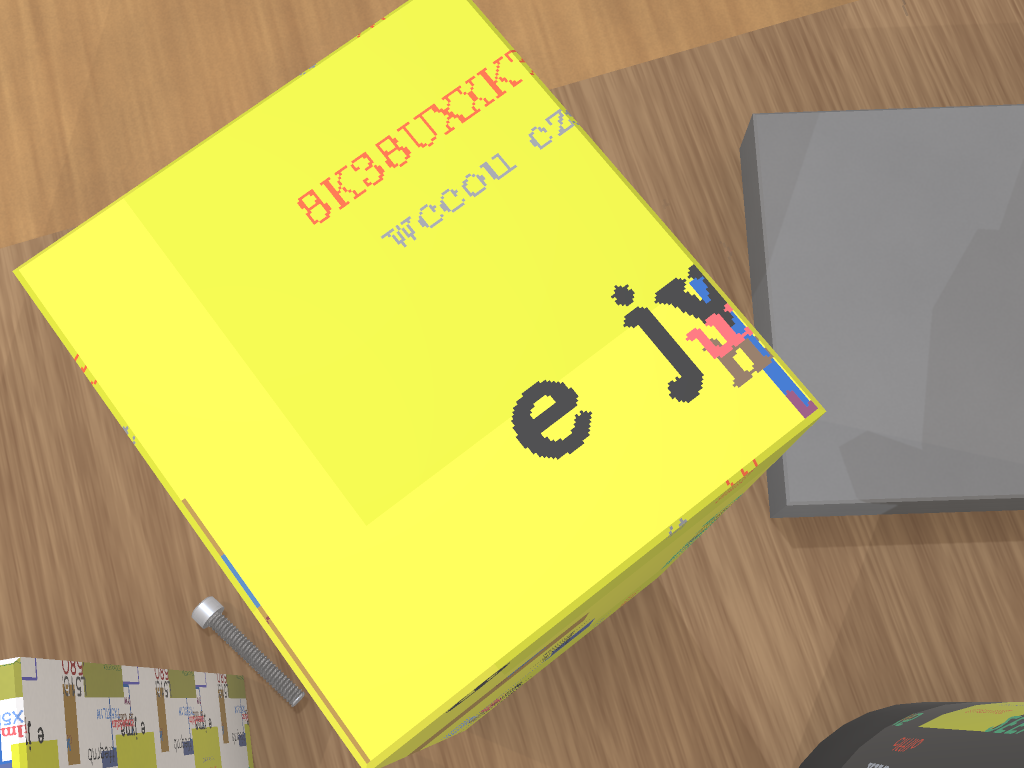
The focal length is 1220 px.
Depth-wise, the box near (419, 372) or the bolt near (245, 648): which comes first?
[1] the bolt
[2] the box
2
Going by depth from the camera, is pixel (885, 763) the nearer one relative to pixel (721, 522)?
[1] Yes
[2] No
1
Could you estimate how far pixel (638, 435) is from the camera?
[1] 1.5 cm
[2] 14.1 cm
[3] 6.7 cm
[4] 3.2 cm
2
Say the depth of pixel (255, 84).
[1] 56.8 cm
[2] 37.4 cm
[3] 24.6 cm
2
In this picture, how far from the camera is pixel (965, 152)?
[1] 33.8 cm
[2] 50.1 cm
1
Looking at this photo, what's the depth of pixel (487, 72)?
[1] 7.6 cm
[2] 15.3 cm
[3] 3.8 cm
2
